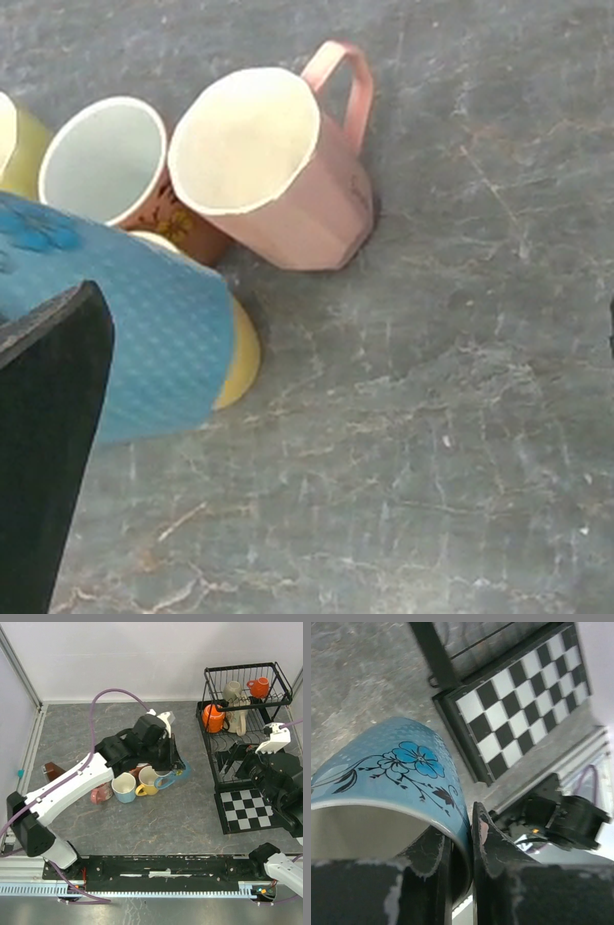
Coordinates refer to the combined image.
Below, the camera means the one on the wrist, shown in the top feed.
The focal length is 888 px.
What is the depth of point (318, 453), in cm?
47.5
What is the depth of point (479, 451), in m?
0.445
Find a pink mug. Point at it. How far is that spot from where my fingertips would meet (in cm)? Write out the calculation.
Where the fingertips would meet: at (358, 303), depth ≈ 15.0 cm
Pink mug: at (293, 191), depth ≈ 42.1 cm
Forward = object depth - fingertip depth = 42.1 - 15.0 = 27.1 cm
Right of the fingertips ≈ -3.4 cm
Down from the fingertips ≈ -2.3 cm
Distance = √(forward² + right² + down²) = √(27.1² + (-3.4)² + (-2.3)²) = 27.4 cm
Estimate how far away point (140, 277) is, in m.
0.278
